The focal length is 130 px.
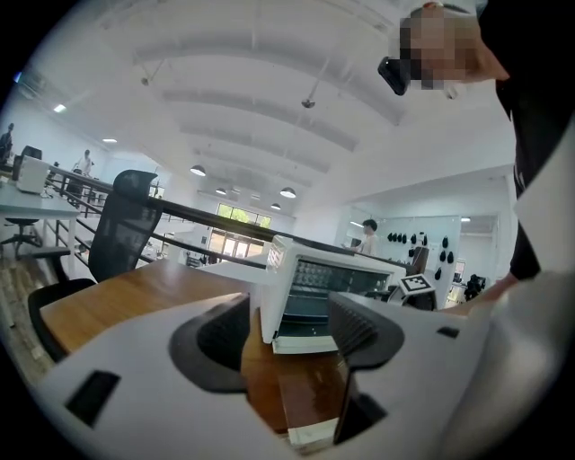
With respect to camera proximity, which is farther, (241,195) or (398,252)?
(241,195)

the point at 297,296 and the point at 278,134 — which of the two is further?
the point at 278,134

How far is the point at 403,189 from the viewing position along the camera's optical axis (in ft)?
5.781

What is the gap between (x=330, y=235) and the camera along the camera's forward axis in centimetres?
391.4

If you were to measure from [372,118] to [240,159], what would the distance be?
14.718 feet

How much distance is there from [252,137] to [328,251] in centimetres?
453.4

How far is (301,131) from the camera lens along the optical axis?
3.099m

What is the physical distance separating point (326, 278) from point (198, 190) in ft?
22.693

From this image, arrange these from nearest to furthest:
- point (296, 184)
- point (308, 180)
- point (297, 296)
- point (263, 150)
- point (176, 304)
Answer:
point (176, 304)
point (297, 296)
point (263, 150)
point (308, 180)
point (296, 184)

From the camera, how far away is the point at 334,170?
4.096 metres

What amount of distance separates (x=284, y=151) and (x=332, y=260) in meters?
4.513

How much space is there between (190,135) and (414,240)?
7598 millimetres

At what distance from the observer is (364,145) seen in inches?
110.55

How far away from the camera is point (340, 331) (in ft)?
0.239

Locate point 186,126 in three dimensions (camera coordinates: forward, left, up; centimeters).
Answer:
(314.8, 331.9, 333.0)

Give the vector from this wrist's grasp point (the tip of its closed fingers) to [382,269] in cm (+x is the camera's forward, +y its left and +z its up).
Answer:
(22.5, -26.1, -6.7)

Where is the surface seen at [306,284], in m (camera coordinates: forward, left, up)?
(0.550, -0.078, -0.239)

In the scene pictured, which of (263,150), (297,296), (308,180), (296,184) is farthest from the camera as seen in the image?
(296,184)

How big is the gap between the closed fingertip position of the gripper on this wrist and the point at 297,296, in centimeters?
42.0

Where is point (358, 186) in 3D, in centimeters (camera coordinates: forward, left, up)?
(285.2, -160.1, 96.8)

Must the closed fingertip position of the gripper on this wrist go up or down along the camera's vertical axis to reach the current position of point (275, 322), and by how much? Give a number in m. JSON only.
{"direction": "down", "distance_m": 0.160}

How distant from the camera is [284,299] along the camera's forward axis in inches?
10.86

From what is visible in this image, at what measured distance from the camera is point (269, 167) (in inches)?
195.52

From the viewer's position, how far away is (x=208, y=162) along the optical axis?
483.7cm

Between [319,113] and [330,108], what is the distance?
11.80 inches

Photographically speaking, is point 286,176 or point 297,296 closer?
point 297,296

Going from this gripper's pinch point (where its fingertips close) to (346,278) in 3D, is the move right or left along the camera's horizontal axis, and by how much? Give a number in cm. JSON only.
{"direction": "right", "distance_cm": 24.2}
